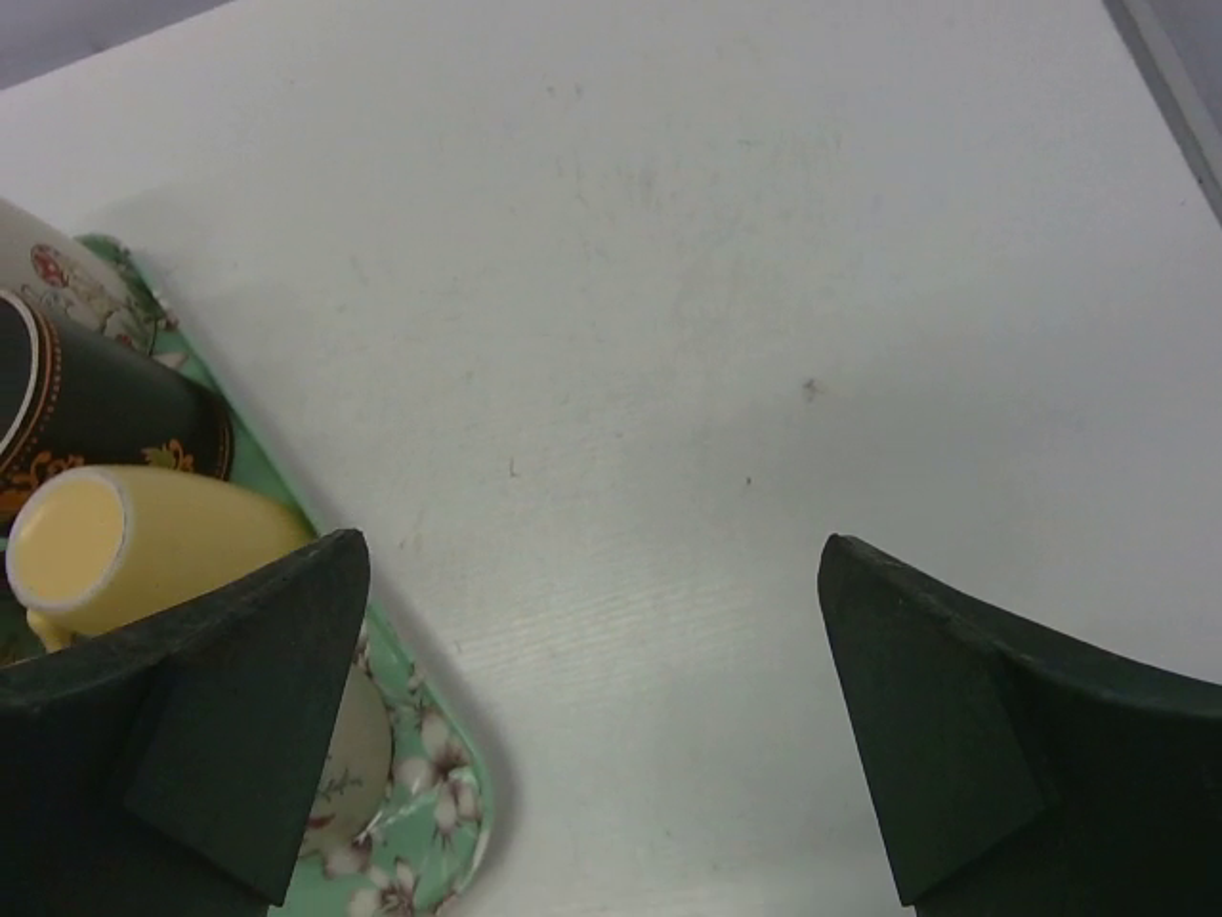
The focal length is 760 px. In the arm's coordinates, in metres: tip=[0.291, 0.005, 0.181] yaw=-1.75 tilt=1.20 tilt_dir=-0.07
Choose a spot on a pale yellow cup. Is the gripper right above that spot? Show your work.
Pale yellow cup: pixel (111, 543)
Where the gripper would land: (707, 630)
Gap right in the picture ≈ -0.205 m
Gap up in the picture ≈ 0.026 m
Picture right, in the arm's axes = (cos(yaw), sin(yaw)) = (cos(-1.75), sin(-1.75)) = (-0.178, -0.984)
Picture up, in the arm's axes = (-sin(yaw), cos(yaw)) = (0.984, -0.178)
Move = gap right × picture right + gap up × picture up = -0.205 × (-0.178, -0.984) + 0.026 × (0.984, -0.178) = (0.062, 0.197) m
Target = tip + move = (0.291, 0.005) + (0.062, 0.197) = (0.353, 0.202) m
Distance to move = √(0.062² + 0.197²) = 0.207 m
Lined up (within 0.02 m)? 0.207 ≥ 0.02, so no
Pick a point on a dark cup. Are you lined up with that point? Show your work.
Dark cup: pixel (86, 400)
Where the gripper would land: (707, 630)
Gap right in the picture ≈ -0.247 m
Gap up in the picture ≈ 0.091 m
Picture right, in the arm's axes = (cos(yaw), sin(yaw)) = (cos(-1.75), sin(-1.75)) = (-0.178, -0.984)
Picture up, in the arm's axes = (-sin(yaw), cos(yaw)) = (0.984, -0.178)
Move = gap right × picture right + gap up × picture up = -0.247 × (-0.178, -0.984) + 0.091 × (0.984, -0.178) = (0.134, 0.227) m
Target = tip + move = (0.291, 0.005) + (0.134, 0.227) = (0.425, 0.232) m
Distance to move = √(0.134² + 0.227²) = 0.264 m
Lined up (within 0.02 m)? 0.264 ≥ 0.02, so no
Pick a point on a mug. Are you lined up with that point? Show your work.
Mug: pixel (48, 268)
Where the gripper would land: (707, 630)
Gap right in the picture ≈ -0.314 m
Gap up in the picture ≈ 0.176 m
Picture right, in the arm's axes = (cos(yaw), sin(yaw)) = (cos(-1.75), sin(-1.75)) = (-0.178, -0.984)
Picture up, in the arm's axes = (-sin(yaw), cos(yaw)) = (0.984, -0.178)
Move = gap right × picture right + gap up × picture up = -0.314 × (-0.178, -0.984) + 0.176 × (0.984, -0.178) = (0.229, 0.278) m
Target = tip + move = (0.291, 0.005) + (0.229, 0.278) = (0.520, 0.283) m
Distance to move = √(0.229² + 0.278²) = 0.360 m
Lined up (within 0.02 m)? 0.360 ≥ 0.02, so no
